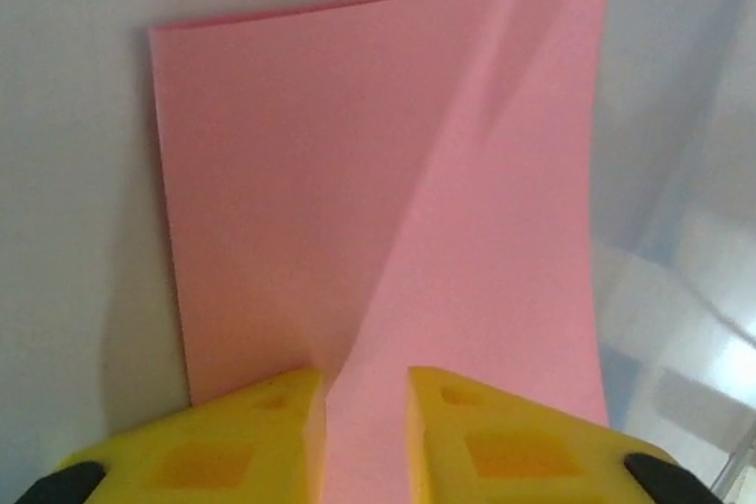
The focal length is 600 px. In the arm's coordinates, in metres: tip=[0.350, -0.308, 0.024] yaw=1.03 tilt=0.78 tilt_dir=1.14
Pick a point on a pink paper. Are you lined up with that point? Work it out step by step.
Pink paper: at (375, 160)
Going straight down, the gripper lands at: (343, 385)
Offset right in the image ≈ 0.007 m
Offset up in the image ≈ 0.038 m
Image right, in the arm's axes = (cos(yaw), sin(yaw)) = (cos(1.03), sin(1.03)) = (0.515, 0.857)
Image up, in the arm's axes = (-sin(yaw), cos(yaw)) = (-0.857, 0.515)
Move = offset right × image right + offset up × image up = 0.007 × (0.515, 0.857) + 0.038 × (-0.857, 0.515) = (-0.029, 0.026) m
Goal = tip + move = (0.350, -0.308) + (-0.029, 0.026) = (0.321, -0.282) m
Length of the move = √((-0.029)² + 0.026²) = 0.039 m
Lined up (within 0.02 m)? 0.039 ≥ 0.02, so no
